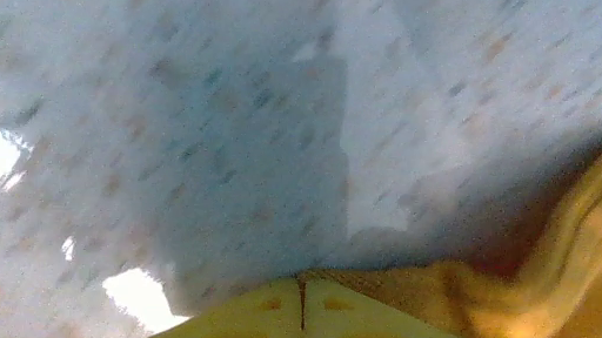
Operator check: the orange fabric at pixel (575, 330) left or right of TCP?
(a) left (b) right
(b) right
